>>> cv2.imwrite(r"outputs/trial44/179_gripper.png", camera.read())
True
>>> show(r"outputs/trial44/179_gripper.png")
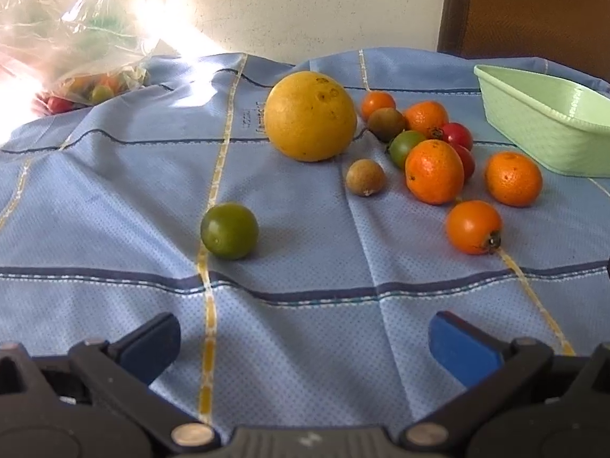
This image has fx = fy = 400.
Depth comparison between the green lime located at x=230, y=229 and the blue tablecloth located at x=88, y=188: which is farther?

blue tablecloth

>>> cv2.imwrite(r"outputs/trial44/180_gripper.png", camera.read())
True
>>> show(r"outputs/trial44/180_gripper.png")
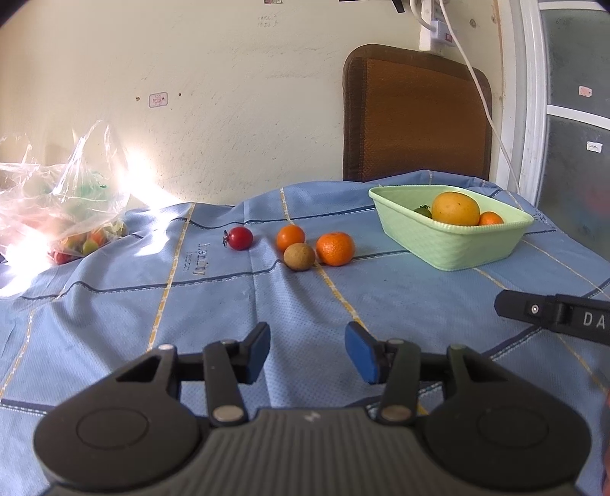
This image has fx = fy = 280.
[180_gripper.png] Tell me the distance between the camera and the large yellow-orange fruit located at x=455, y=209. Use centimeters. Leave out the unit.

29.5

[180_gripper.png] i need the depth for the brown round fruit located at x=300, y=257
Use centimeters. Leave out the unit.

25.9

